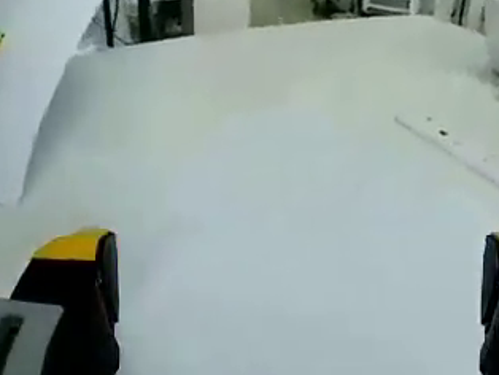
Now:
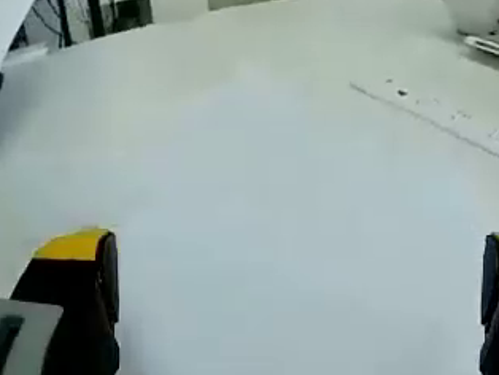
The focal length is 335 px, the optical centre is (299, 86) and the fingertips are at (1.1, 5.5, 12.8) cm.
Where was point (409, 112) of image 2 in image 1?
[442, 149]
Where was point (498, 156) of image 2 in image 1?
out of view
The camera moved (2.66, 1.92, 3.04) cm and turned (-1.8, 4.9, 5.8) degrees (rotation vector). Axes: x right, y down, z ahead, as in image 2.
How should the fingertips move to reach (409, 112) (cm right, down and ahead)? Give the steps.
In image 1: (442, 149)
Lens distortion: too large to triangulate
Depth ~ 31.3 cm
Right of the camera ~ 10.7 cm
Down from the camera ~ 2.4 cm
Offset = (right, down, depth) - fingertips = (10.7, 2.4, 31.3) - (1.1, 5.5, 12.8) = (9.6, -3.1, 18.5) cm
If I closed now, would that point be between the fingertips? no
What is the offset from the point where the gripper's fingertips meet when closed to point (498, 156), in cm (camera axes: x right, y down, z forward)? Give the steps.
In image 1: out of view, so can't triangulate
Depth ~ 24.2 cm
Right of the camera ~ 16.7 cm
Down from the camera ~ 5.9 cm
Offset = (right, down, depth) - fingertips = (16.7, 5.9, 24.2) - (1.1, 5.5, 12.8) = (15.6, 0.4, 11.4) cm
If I closed now, would that point be between the fingertips? no
